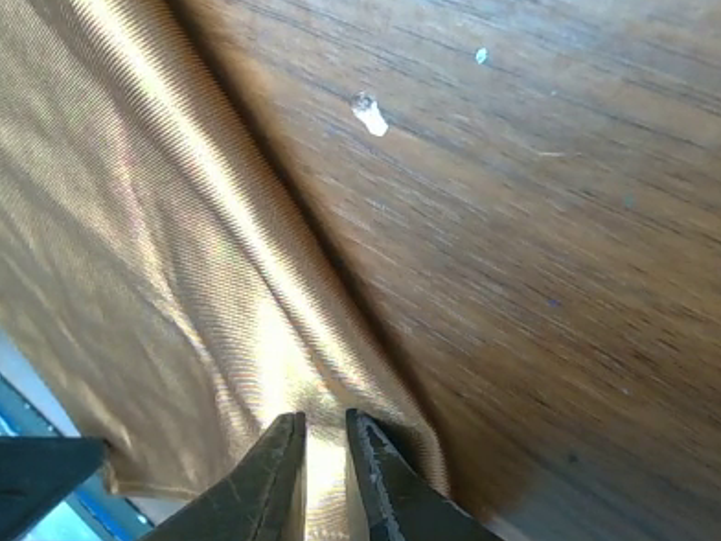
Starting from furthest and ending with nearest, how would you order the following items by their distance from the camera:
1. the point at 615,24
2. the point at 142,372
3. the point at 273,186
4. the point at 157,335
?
1. the point at 142,372
2. the point at 157,335
3. the point at 273,186
4. the point at 615,24

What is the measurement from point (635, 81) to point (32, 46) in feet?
0.42

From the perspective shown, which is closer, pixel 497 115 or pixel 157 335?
pixel 497 115

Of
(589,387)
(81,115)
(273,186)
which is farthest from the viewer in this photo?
(81,115)

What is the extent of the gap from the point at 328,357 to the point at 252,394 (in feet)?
0.14

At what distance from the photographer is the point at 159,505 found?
0.32 m

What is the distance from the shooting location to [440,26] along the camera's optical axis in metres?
0.09

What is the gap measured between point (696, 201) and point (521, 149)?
0.02 meters

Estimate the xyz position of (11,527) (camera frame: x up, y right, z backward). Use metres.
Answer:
(-0.101, -0.138, -0.271)

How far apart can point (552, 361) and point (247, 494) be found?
1.84 inches

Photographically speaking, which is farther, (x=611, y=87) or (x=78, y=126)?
(x=78, y=126)

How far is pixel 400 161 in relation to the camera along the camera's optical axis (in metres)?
0.10

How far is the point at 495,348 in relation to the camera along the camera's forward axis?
11.0cm

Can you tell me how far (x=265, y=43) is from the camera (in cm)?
10.9

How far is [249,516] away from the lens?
8.7 cm

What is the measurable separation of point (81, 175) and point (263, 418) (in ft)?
0.24

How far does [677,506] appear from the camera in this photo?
101 mm

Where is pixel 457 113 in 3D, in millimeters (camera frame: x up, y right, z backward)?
(19, 12, -92)

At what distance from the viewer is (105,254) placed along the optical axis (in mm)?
187

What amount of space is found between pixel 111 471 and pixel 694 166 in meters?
0.30

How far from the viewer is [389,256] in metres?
0.12

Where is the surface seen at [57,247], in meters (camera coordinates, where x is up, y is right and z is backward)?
(0.007, -0.089, -0.210)

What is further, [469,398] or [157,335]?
[157,335]
